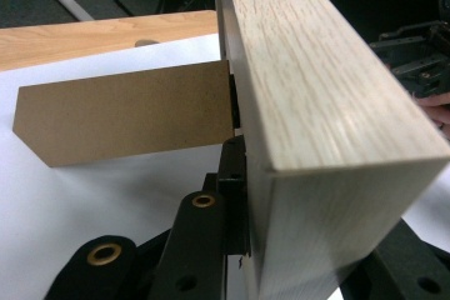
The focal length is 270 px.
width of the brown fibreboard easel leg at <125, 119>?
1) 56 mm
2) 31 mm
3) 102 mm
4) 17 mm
1)
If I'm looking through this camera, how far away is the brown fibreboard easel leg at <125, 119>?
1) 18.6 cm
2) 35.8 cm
1)
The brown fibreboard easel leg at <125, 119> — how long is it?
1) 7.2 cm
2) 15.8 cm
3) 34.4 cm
2)
